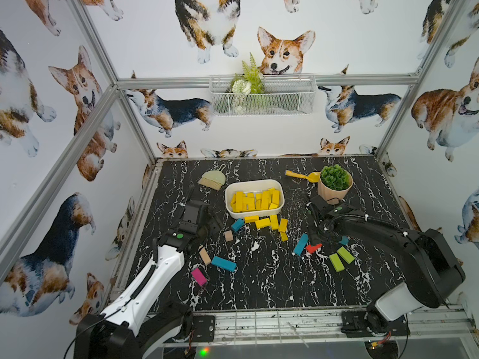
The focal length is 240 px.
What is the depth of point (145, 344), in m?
0.483
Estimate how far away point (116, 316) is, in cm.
41.6
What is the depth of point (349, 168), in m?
1.203
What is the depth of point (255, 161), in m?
1.235
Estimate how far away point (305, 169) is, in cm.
119.8
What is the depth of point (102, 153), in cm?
85.6
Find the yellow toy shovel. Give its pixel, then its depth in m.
(313, 177), 1.158 m
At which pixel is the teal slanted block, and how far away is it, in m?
(301, 243), 0.938 m
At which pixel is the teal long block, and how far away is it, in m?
(225, 264), 0.879 m
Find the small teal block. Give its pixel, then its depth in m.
(238, 224), 0.976 m
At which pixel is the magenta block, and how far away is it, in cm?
(196, 273), 86.2 cm
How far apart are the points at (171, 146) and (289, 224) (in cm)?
70.8
